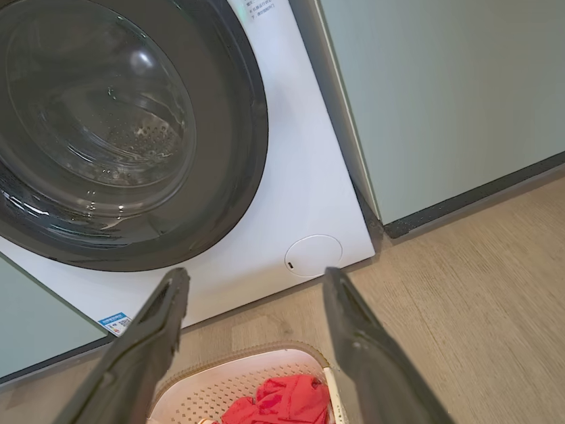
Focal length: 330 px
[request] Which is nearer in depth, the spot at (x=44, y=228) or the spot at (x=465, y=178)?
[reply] spot at (x=44, y=228)
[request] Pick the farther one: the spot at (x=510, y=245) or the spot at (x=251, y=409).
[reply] spot at (x=510, y=245)
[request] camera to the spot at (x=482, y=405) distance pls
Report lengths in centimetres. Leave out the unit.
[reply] 45.8
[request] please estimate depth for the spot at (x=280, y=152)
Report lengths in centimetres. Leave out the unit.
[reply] 51.4
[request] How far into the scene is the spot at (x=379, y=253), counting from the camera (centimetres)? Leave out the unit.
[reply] 71.5
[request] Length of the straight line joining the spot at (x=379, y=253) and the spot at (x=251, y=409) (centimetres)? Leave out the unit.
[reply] 39.4
